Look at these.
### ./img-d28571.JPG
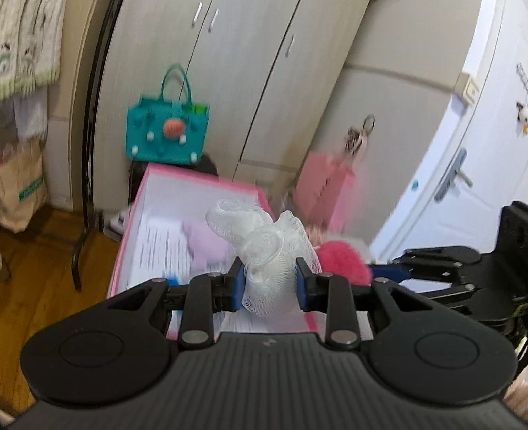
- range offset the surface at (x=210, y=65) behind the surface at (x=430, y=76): 26 cm.
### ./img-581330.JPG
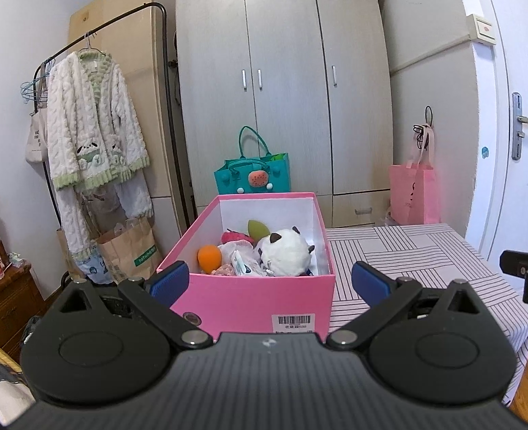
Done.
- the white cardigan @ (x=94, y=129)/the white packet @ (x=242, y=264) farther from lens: The white cardigan.
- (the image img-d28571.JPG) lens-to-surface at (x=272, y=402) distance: 4 cm.
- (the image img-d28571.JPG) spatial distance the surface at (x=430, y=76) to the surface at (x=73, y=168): 163 cm.
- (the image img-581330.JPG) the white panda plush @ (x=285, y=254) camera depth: 38 cm.
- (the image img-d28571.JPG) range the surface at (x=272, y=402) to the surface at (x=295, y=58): 121 cm.
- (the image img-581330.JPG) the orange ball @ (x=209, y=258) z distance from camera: 40 cm.
